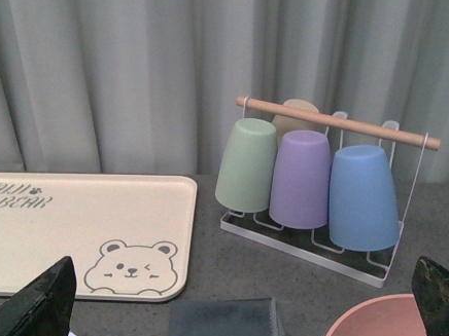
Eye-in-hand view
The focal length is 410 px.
Along the gripper's forward direction, how far do the fingertips have left to the cup rack at (356, 123)?
15 inches along the approach axis.
Estimate the left/right move needed to align the gripper with the cup rack at (356, 123).
About 7 inches to the right.
